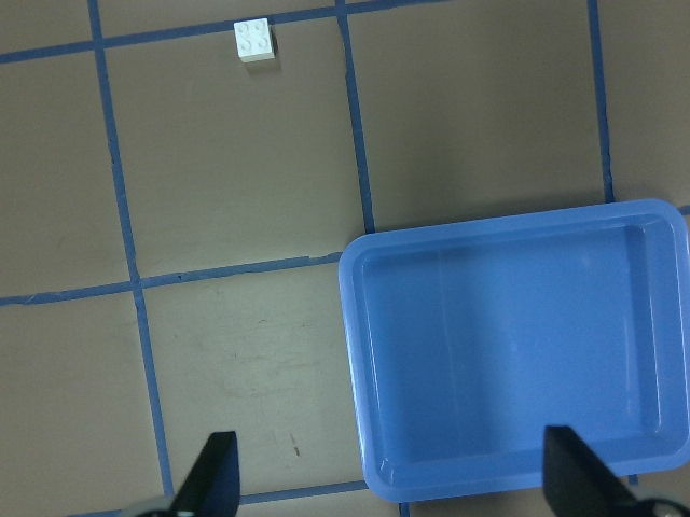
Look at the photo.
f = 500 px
- Across and up/down, how far is the white block from where the TCP is pointing? Give it in millimetres. Use signs: + is right and down.
= (-104, -235)
- How far does the hand have to reach forward to get level with the white block? Give it in millimetres.
= 337
